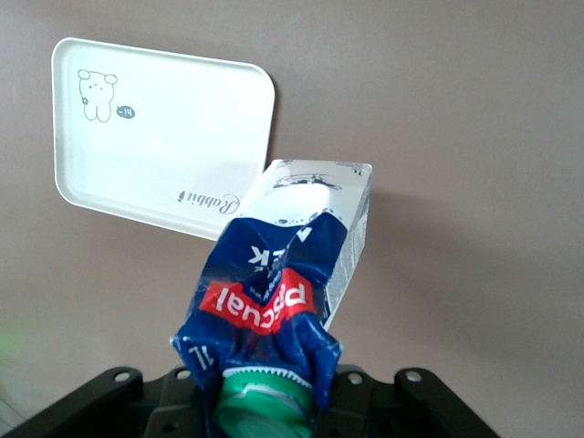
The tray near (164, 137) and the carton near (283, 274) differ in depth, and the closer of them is the carton.
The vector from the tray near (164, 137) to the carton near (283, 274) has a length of 39 cm.
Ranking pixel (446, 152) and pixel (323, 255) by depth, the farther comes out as pixel (446, 152).
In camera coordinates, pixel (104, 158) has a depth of 49 cm.
